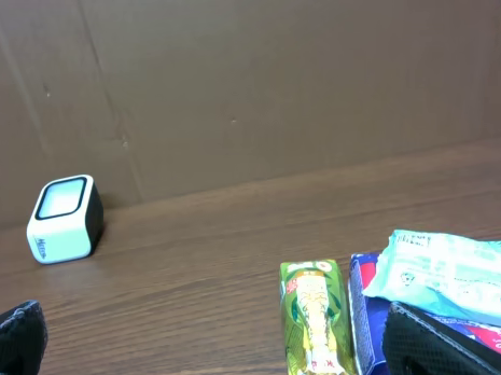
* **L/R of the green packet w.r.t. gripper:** right
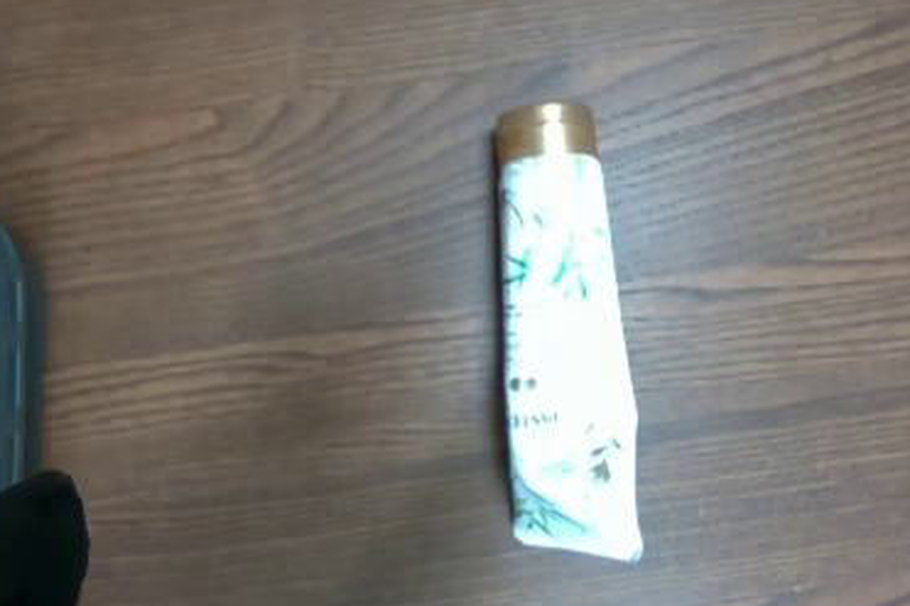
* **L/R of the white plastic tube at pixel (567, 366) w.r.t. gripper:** right
